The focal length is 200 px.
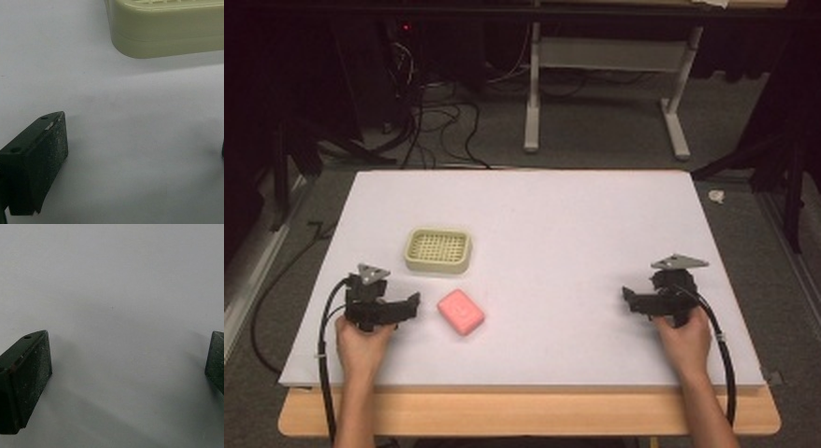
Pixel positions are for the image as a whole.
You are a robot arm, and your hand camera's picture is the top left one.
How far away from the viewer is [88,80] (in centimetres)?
12.6

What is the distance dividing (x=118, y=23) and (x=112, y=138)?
6.8 cm

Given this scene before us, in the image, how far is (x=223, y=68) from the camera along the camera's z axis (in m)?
0.125

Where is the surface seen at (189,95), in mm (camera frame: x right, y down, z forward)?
(46, -10, 117)

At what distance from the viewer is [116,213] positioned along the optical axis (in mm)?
91

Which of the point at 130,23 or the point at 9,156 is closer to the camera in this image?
the point at 9,156

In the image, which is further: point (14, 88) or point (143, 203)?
point (14, 88)

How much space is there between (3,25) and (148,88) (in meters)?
0.117

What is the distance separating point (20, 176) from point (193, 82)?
0.104 meters

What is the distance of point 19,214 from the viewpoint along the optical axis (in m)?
0.066

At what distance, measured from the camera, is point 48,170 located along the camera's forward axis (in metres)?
0.075

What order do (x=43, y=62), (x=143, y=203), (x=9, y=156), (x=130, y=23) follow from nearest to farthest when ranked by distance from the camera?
1. (x=9, y=156)
2. (x=143, y=203)
3. (x=130, y=23)
4. (x=43, y=62)

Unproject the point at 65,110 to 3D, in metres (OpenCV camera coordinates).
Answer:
(-0.026, -0.001, 0.117)

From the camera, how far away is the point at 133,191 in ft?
0.309

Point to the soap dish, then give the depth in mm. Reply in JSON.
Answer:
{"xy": [203, 28], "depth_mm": 116}

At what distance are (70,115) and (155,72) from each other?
0.191 ft

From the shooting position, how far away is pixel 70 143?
10.8 cm

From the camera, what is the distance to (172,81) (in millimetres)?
122
